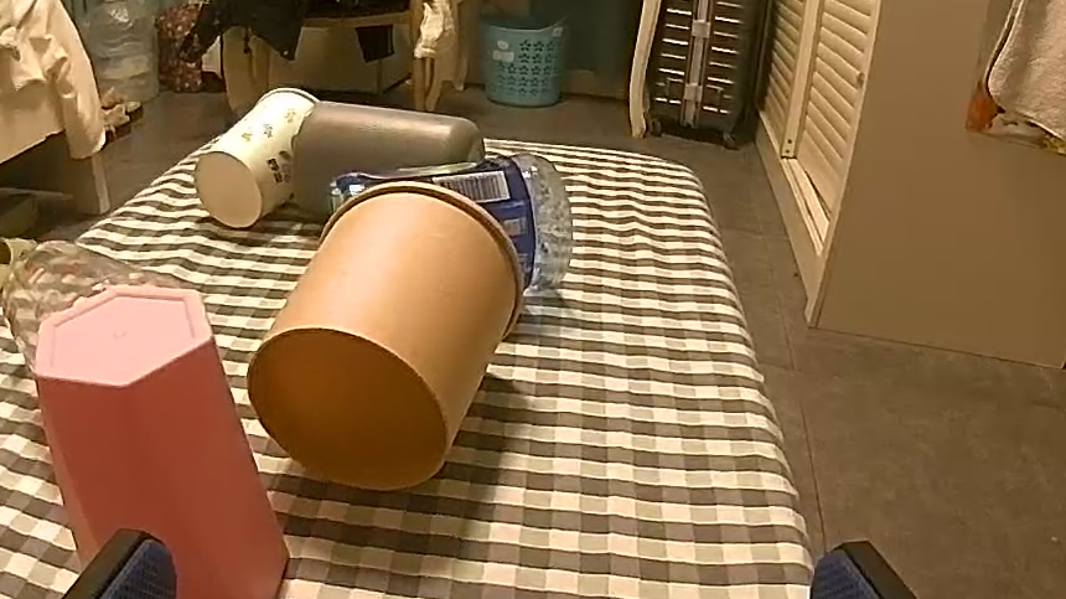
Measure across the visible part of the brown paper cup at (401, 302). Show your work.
True span ≈ 11.6 cm
Edges: (316, 475), (455, 194)
Span in pixels = √((455 − 316)² + (475 − 194)²) = 313 px
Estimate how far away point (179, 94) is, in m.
2.619
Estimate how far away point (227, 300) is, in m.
0.374
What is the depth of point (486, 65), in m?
2.598
